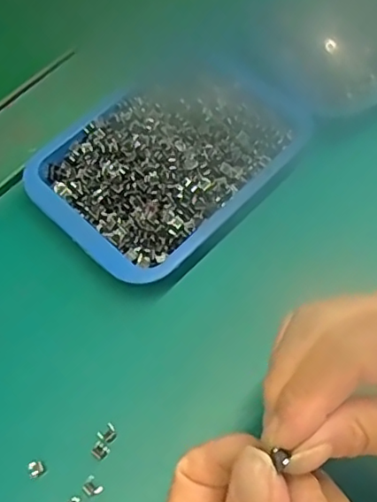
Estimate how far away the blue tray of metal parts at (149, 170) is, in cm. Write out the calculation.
Opposite edges: (71, 240), (249, 72)
Actual size ≈ 15.0 cm
Apparent size = √((249 - 71)² + (240 - 72)²) = 245 px
Focal length ≈ 580 px
Depth = focal length · actual size / apparent size = 580 · 15.0 / 245 = 35.5 cm
